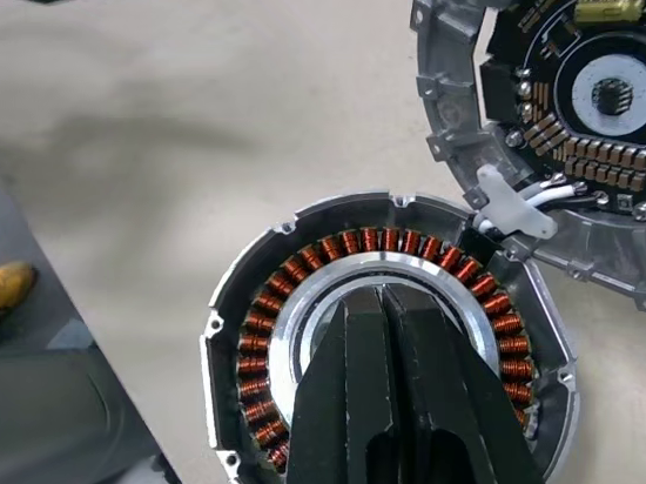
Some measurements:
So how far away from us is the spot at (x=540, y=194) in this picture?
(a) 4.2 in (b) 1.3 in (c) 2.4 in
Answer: (a)
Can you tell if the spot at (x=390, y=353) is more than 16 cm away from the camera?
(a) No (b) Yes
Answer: (a)
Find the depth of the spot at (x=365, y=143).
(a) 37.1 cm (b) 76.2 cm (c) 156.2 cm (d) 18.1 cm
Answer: (d)
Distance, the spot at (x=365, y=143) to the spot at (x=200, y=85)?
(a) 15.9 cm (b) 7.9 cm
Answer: (b)
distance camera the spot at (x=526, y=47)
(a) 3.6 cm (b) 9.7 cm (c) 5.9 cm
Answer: (b)
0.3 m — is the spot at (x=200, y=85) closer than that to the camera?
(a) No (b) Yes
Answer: (b)
